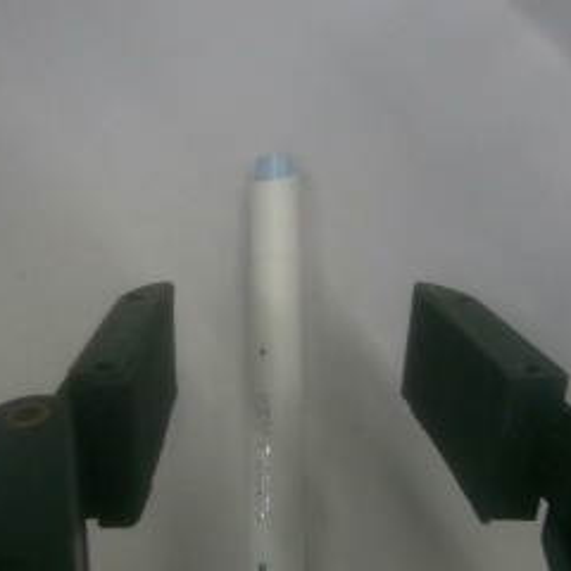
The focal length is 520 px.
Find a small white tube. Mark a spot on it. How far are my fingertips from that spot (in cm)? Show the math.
Where the fingertips would meet: at (285, 316), depth ≈ 11.2 cm
Small white tube: at (274, 262), depth ≈ 12.9 cm
Forward = object depth - fingertip depth = 12.9 - 11.2 = 1.7 cm
Right of the fingertips ≈ -0.1 cm
Down from the fingertips ≈ -1.2 cm
Total distance = √(forward² + right² + down²) = √(1.7² + (-0.1)² + (-1.2)²) = 2.1 cm
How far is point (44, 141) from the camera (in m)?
0.152
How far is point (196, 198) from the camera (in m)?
0.145
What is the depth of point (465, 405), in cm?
7.8
